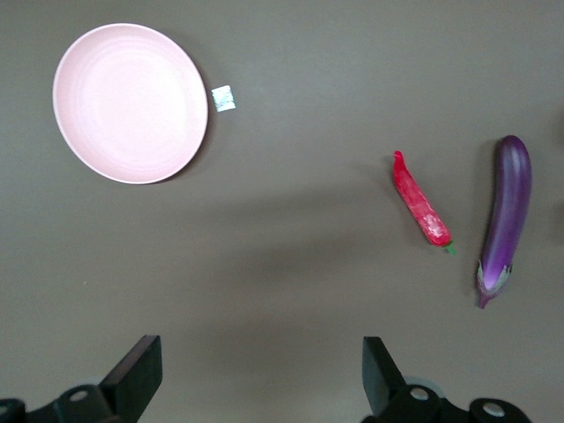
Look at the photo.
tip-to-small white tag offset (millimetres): 71 left, then 193 up, then 311 forward
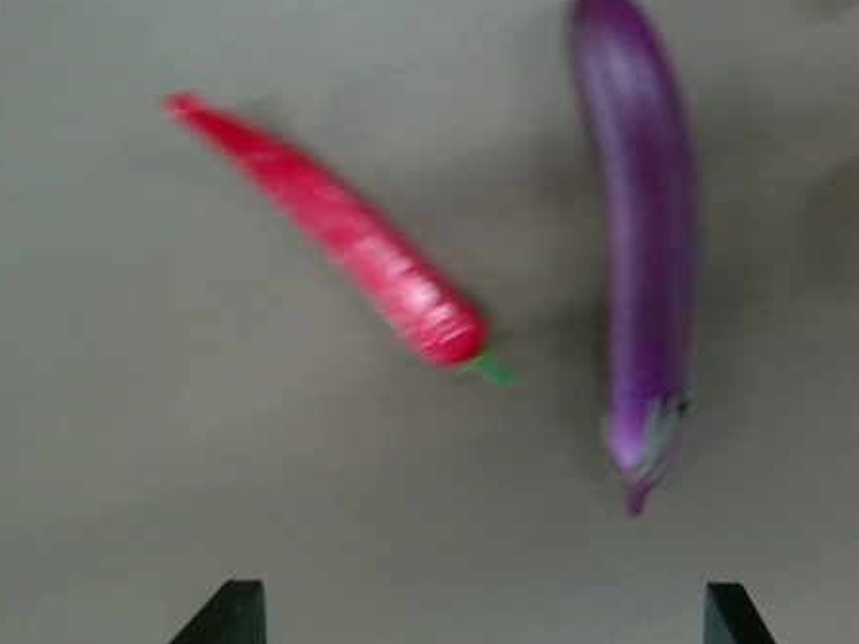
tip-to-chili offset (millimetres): 75 left, then 85 up, then 167 forward
